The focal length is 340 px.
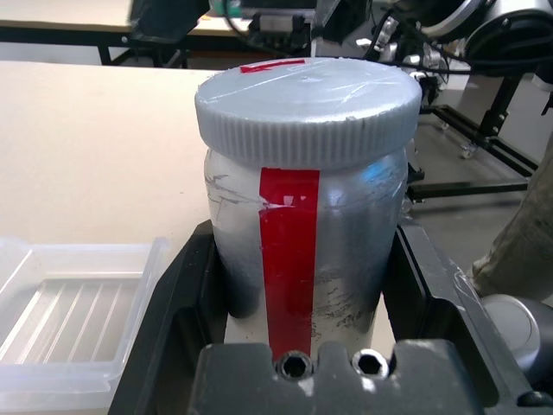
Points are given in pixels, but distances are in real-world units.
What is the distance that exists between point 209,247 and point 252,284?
0.019 m

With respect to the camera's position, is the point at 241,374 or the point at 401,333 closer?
the point at 241,374

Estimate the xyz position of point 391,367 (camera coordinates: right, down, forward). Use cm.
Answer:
(2.3, 3.1, 6.7)

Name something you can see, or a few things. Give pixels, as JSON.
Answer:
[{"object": "box", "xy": [79, 303]}]

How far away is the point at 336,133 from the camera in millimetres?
70

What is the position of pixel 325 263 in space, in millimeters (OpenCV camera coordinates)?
(12, 14, 87)

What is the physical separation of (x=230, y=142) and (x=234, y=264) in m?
0.038

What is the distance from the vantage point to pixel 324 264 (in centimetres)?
8.7

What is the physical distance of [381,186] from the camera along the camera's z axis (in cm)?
8.2

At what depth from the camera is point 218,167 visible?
0.280 feet

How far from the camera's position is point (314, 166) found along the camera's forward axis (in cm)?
7.3

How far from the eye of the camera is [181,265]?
0.323 feet

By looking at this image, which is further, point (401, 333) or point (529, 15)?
point (529, 15)

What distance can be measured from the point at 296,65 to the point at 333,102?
0.033m

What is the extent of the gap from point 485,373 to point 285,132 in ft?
0.210

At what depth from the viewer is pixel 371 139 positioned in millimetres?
73

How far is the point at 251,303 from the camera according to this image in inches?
3.99

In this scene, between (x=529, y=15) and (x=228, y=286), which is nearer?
(x=228, y=286)
